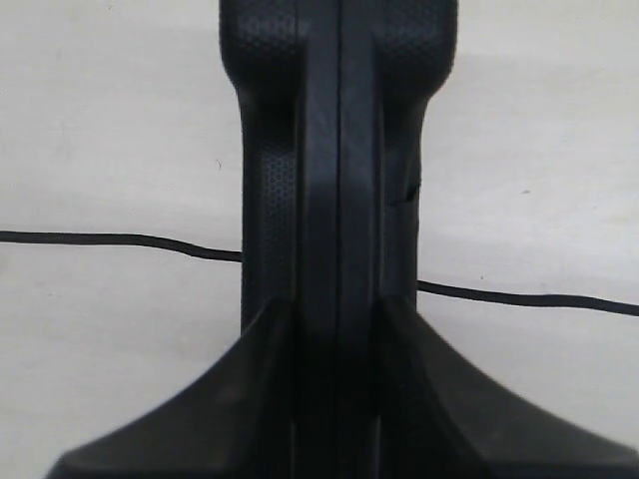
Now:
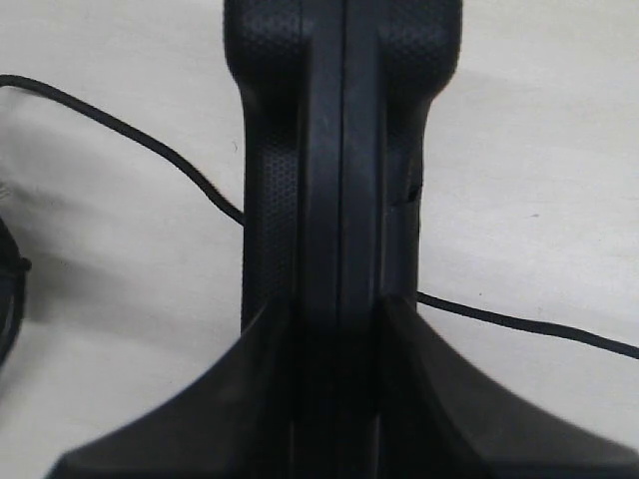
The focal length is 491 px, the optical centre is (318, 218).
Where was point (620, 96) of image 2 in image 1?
[596, 60]
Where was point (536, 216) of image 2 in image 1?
[527, 191]
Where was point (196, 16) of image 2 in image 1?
[164, 40]
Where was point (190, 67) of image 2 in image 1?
[165, 91]
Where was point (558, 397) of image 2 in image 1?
[573, 369]
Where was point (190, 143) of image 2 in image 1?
[175, 166]
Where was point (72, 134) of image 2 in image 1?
[59, 172]
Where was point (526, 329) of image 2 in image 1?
[532, 304]
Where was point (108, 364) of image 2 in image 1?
[125, 394]
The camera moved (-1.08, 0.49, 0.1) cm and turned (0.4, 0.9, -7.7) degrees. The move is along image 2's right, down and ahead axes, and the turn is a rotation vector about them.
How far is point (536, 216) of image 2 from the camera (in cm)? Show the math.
In image 1: (527, 191)
Lens distortion: small
With the camera's turn undone = (527, 191) rotated by (-0.4, -0.9, 7.7) degrees = (519, 222)
Disparity in x = 519 - 536 = -17 px
Pixels from centre = 519 - 318 = 201 px
Depth = (focal length * move right - pixels from centre * move ahead) / disparity = (491 * (-1.08) - 201 * 0.1) / (-17) = (-530.28 - 20.1) / (-17) = -550.38 / (-17) = 32.4 cm
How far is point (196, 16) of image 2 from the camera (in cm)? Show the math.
In image 1: (164, 40)
Lens distortion: small
With the camera's turn undone = (164, 40) rotated by (-0.4, -0.9, 7.7) degrees = (181, 23)
Disparity in x = 181 - 196 = -15 px
Pixels from centre = 181 - 318 = -137 px
Depth = (focal length * move right - pixels from centre * move ahead) / disparity = (491 * (-1.08) - (-137) * 0.1) / (-15) = (-530.28 - (-13.7)) / (-15) = -516.58 / (-15) = 34.4 cm
